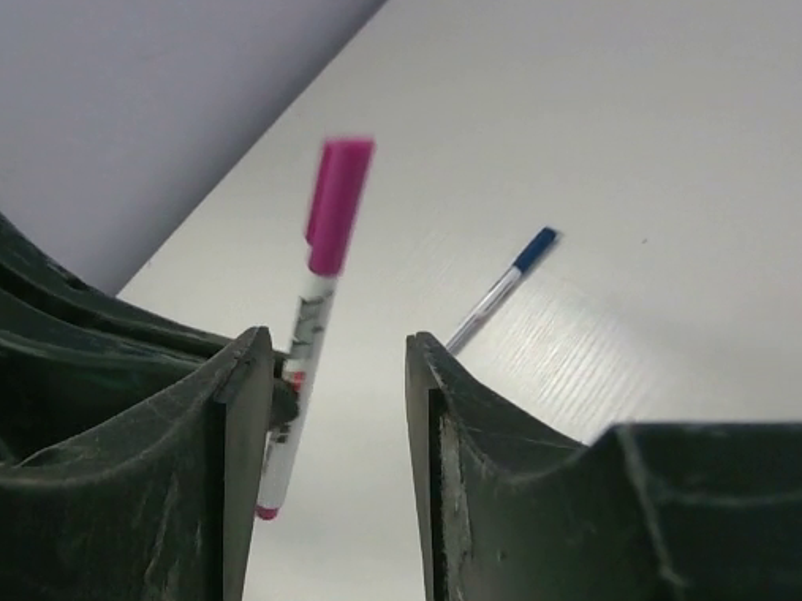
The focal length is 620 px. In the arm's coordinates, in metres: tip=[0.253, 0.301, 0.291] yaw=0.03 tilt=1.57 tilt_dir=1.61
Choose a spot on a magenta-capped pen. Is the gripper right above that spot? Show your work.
Magenta-capped pen: pixel (345, 158)
Spot straight below the gripper: (589, 579)
Gap right in the picture ~ 0.004 m
Gap up in the picture ~ 0.047 m
Picture right, in the arm's axes = (cos(yaw), sin(yaw)) = (cos(0.03), sin(0.03)) = (1.000, 0.030)
Picture up, in the arm's axes = (-sin(yaw), cos(yaw)) = (-0.030, 1.000)
Move = gap right * picture right + gap up * picture up = 0.004 * (1.000, 0.030) + 0.047 * (-0.030, 1.000) = (0.003, 0.047) m
New position = tip + move = (0.253, 0.301) + (0.003, 0.047) = (0.256, 0.348) m
Distance to move = sqrt(0.003**2 + 0.047**2) = 0.047 m
Lined up (within 0.02 m)? 0.047 >= 0.02, so no
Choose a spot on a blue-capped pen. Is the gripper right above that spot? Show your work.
Blue-capped pen: pixel (546, 238)
Spot straight below the gripper: (589, 579)
Gap right in the picture ~ 0.021 m, after correcting for the viewing angle (in raw pixels, the point is left of the landing spot)
Gap up in the picture ~ 0.232 m
Picture right, in the arm's axes = (cos(yaw), sin(yaw)) = (cos(0.03), sin(0.03)) = (1.000, 0.030)
Picture up, in the arm's axes = (-sin(yaw), cos(yaw)) = (-0.030, 1.000)
Move = gap right * picture right + gap up * picture up = 0.021 * (1.000, 0.030) + 0.232 * (-0.030, 1.000) = (0.014, 0.233) m
New position = tip + move = (0.253, 0.301) + (0.014, 0.233) = (0.267, 0.534) m
Distance to move = sqrt(0.014**2 + 0.233**2) = 0.233 m
Lined up (within 0.02 m)? 0.233 >= 0.02, so no
